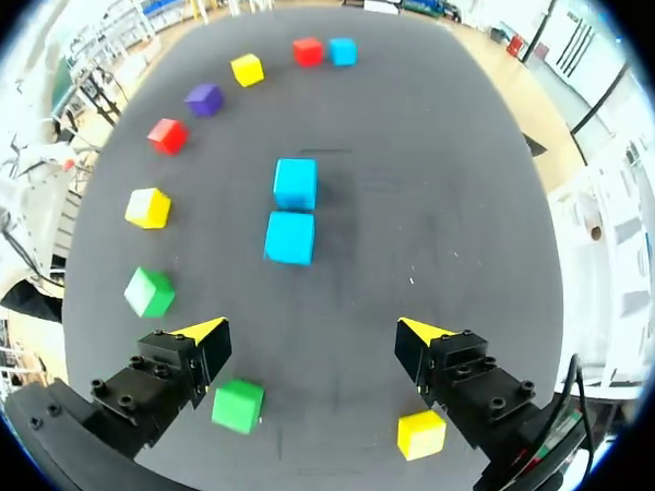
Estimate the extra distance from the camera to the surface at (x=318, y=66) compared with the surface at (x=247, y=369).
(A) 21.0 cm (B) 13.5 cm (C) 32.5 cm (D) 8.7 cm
(D)
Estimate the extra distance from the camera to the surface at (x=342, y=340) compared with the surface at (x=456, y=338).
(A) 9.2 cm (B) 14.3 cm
(A)
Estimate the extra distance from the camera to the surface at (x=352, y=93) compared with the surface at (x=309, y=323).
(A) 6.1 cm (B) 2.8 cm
(A)
